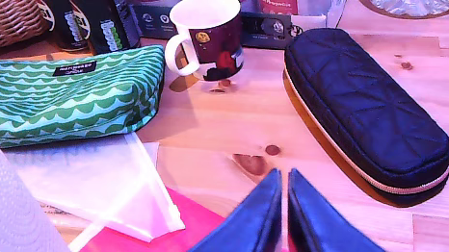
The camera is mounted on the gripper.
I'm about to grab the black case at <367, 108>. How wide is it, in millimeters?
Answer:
96 mm
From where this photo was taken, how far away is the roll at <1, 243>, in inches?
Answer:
8.2 in
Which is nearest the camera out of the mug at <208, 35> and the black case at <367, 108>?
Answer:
the black case
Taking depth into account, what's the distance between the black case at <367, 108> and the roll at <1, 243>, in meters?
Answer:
0.293 m
